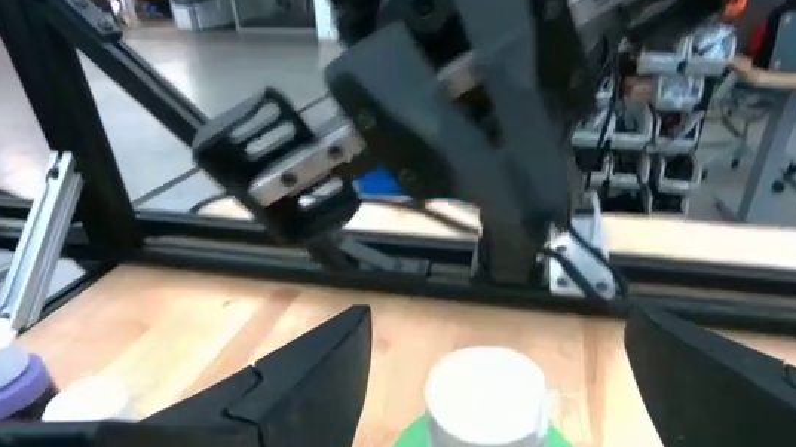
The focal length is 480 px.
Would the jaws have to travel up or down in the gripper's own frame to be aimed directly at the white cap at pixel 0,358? down
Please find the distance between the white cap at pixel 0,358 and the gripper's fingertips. about 23.4 cm
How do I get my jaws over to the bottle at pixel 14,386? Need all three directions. left 20.9 cm, down 8.1 cm and forward 8.3 cm
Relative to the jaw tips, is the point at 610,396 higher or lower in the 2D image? lower
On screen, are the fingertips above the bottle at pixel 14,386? yes
